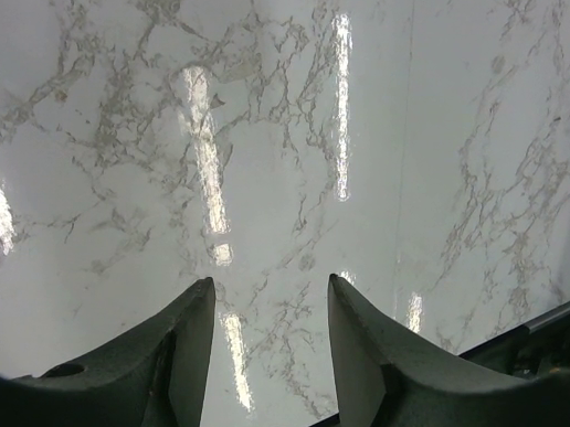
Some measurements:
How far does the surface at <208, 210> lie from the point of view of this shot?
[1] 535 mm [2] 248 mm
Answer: [2] 248 mm
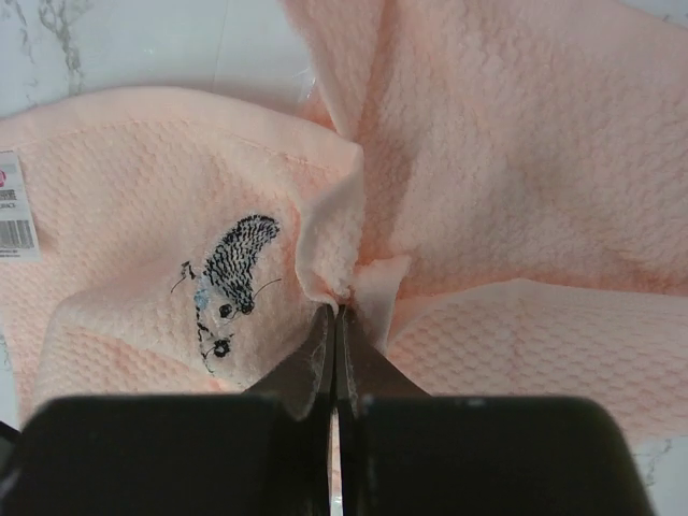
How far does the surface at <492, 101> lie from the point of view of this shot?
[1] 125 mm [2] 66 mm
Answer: [1] 125 mm
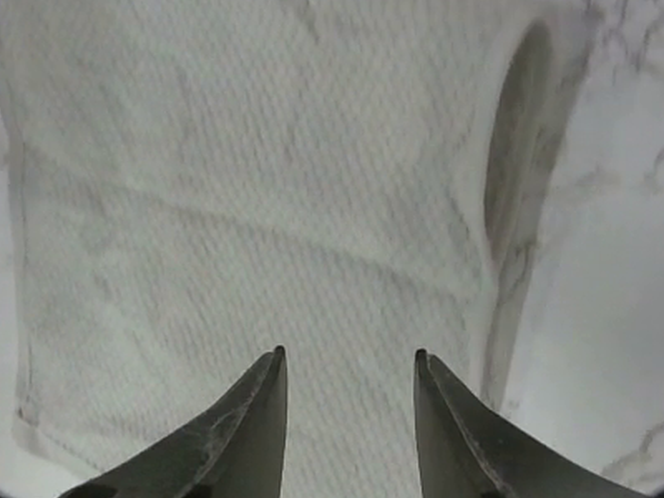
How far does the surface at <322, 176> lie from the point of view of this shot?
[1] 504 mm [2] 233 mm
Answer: [2] 233 mm
